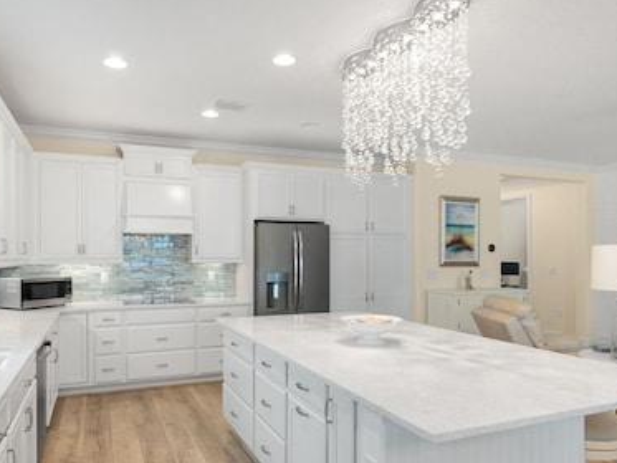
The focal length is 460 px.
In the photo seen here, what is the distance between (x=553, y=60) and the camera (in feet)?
10.6

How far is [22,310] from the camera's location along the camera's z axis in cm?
366

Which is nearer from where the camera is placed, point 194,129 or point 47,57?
point 47,57

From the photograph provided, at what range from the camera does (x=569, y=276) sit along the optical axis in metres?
7.19

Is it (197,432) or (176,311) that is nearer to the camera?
(197,432)

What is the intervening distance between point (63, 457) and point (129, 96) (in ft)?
8.96

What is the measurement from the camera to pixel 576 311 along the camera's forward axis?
701cm

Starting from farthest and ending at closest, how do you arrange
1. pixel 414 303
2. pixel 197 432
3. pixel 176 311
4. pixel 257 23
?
pixel 414 303, pixel 176 311, pixel 197 432, pixel 257 23

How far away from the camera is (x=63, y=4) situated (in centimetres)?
230

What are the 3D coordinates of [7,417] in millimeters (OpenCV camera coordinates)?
(-1193, 738, 1684)

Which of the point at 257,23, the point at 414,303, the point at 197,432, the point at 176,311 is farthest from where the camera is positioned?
the point at 414,303

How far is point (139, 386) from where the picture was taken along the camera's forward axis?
14.5 feet

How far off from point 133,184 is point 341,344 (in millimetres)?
3097

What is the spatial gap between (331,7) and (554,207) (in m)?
6.42

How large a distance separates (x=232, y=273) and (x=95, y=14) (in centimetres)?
339

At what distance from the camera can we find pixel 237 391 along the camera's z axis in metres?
3.06

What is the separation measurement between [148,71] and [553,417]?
307 cm

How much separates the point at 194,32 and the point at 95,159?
2359 millimetres

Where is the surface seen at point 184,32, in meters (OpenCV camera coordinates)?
(-0.73, -1.14, 2.65)

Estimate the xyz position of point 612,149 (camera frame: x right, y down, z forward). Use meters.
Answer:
(3.65, -0.97, 5.95)

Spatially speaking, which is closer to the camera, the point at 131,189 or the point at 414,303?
the point at 131,189

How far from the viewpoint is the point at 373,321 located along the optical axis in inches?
105

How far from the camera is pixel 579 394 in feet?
5.47
